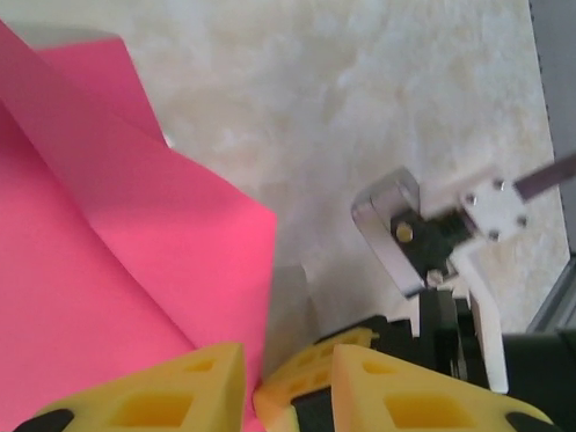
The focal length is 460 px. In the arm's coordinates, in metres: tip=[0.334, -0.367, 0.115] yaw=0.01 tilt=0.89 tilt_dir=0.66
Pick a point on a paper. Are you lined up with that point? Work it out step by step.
Paper: at (88, 257)
Spot straight below the gripper: (97, 299)
Gap right in the picture ≈ -0.003 m
Gap up in the picture ≈ 0.015 m
Picture right, in the arm's axes = (cos(yaw), sin(yaw)) = (cos(0.01), sin(0.01)) = (1.000, 0.010)
Picture up, in the arm's axes = (-sin(yaw), cos(yaw)) = (-0.010, 1.000)
Move = gap right × picture right + gap up × picture up = -0.003 × (1.000, 0.010) + 0.015 × (-0.010, 1.000) = (-0.003, 0.015) m
Target = tip + move = (0.334, -0.367) + (-0.003, 0.015) = (0.331, -0.352) m
Distance to move = √((-0.003)² + 0.015²) = 0.015 m
Lined up (within 0.02 m)? 0.015 < 0.02, so yes
